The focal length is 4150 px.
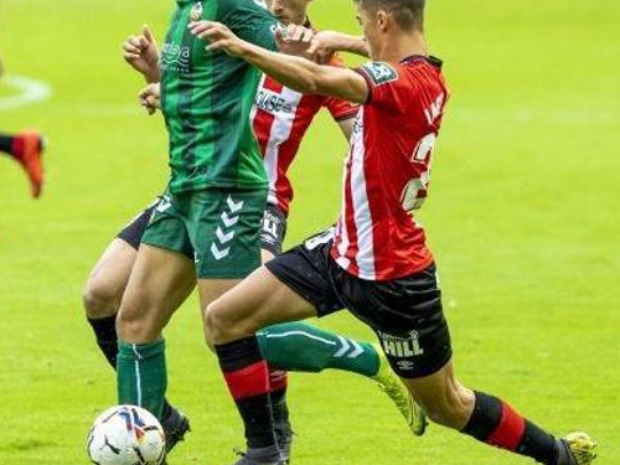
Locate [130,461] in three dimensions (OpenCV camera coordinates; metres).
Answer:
(-0.72, 0.93, 16.76)

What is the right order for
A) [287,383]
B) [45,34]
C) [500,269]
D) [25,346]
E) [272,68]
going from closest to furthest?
1. [272,68]
2. [287,383]
3. [25,346]
4. [500,269]
5. [45,34]

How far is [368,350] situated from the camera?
18.5 m

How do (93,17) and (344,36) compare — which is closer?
(344,36)

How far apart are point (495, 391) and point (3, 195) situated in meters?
13.7

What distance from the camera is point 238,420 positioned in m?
20.1

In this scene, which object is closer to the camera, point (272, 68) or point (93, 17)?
point (272, 68)

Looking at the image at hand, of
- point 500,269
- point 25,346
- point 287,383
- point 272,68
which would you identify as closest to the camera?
point 272,68

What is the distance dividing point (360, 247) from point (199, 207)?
2.97 ft

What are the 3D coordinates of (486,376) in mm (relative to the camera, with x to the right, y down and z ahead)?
(941, 766, 22120)

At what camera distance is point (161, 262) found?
57.0 feet

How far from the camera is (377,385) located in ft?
68.0

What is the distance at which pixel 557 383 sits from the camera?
2172 centimetres

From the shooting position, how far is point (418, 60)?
16.3 m

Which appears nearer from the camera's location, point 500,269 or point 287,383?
point 287,383

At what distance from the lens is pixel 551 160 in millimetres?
37888

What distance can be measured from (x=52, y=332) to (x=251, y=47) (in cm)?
902

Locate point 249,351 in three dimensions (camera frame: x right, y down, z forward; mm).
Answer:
(-249, 493, 17189)

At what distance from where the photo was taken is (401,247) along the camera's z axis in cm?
1654

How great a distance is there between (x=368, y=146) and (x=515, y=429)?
131 cm

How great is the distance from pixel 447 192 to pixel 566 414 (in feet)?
46.8

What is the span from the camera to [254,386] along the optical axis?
17.2 m

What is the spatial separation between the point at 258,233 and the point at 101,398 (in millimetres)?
3731
